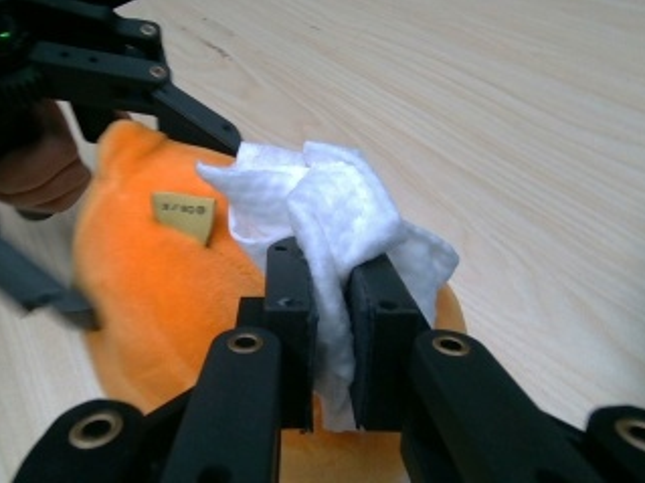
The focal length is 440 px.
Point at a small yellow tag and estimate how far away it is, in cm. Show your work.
Position in the image: (185, 213)
Edges: (180, 232), (185, 194)
Apparent size = √((185 - 180)² + (232 - 194)²) = 38 px
Physical size ≈ 1.0 cm
Depth = focal length · physical size / apparent size = 440 · 1.0 / 38 = 11.6 cm
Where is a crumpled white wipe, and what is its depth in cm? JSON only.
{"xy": [336, 213], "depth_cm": 9.5}
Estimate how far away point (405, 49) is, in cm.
35.3
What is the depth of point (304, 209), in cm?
9.5
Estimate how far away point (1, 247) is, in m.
0.129
